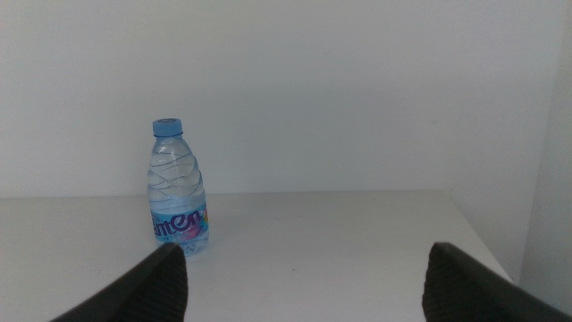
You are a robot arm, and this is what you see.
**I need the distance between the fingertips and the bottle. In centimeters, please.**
37.1 cm

